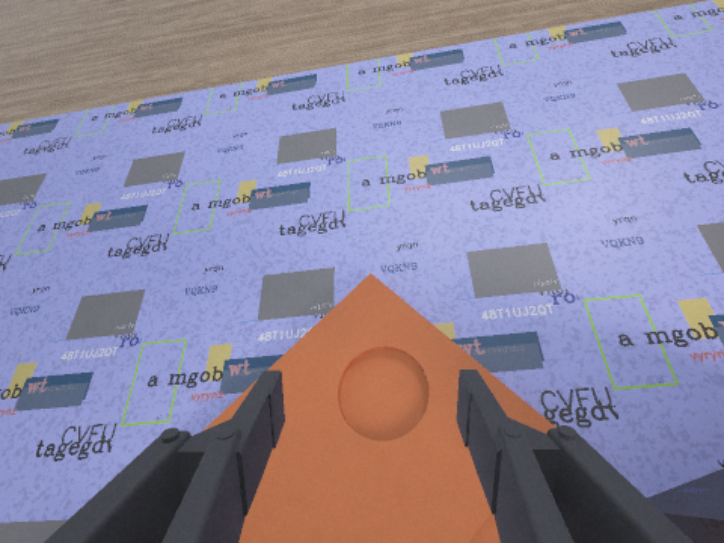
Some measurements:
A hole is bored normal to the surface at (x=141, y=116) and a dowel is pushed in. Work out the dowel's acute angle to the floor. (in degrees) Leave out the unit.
90
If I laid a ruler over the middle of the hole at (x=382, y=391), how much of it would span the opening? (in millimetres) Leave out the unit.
53
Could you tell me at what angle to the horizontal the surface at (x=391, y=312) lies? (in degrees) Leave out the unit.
0
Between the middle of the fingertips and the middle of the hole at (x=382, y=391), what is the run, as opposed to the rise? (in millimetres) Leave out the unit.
19
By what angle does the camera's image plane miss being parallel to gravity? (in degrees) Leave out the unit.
59
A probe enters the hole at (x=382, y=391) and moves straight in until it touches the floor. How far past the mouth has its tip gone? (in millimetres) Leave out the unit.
6
